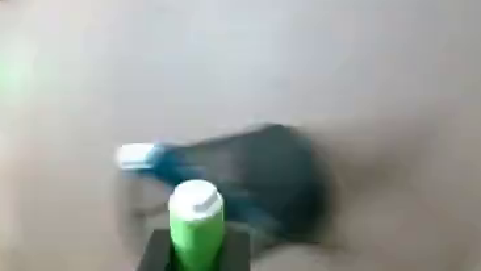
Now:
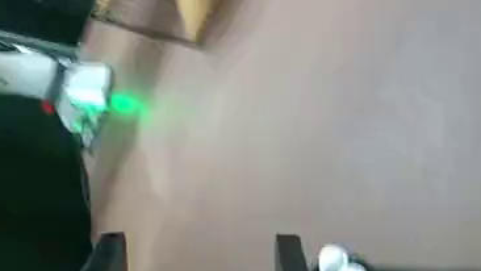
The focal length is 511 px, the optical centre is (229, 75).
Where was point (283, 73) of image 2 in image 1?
[77, 0]
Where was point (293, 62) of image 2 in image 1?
out of view
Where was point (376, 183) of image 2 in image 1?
[180, 76]
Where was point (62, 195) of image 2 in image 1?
out of view
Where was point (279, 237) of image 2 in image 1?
on the gripper
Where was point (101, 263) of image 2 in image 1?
on the gripper
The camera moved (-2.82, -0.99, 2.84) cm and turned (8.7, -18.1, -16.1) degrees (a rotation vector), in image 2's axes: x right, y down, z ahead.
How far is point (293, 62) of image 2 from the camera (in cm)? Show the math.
Match in image 1: out of view, so can't triangulate
Depth ≈ 53.7 cm
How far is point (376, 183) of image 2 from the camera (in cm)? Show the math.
Match in image 1: (180, 76)
Lens distortion: small
With the camera's turn undone = (180, 76) rotated by (-8.7, 18.1, 16.1) degrees = (332, 164)
Parallax in x = 332 - 376 = -44 px
Pixels from centre = 332 - 229 = 103 px
Depth = (focal length × move right - pixels from centre × move ahead) / parallax = (511 × (-2.82) - 103 × 2.84) / (-44) = (-1441.02 - 292.52) / (-44) = -1733.54 / (-44) = 39.4 cm
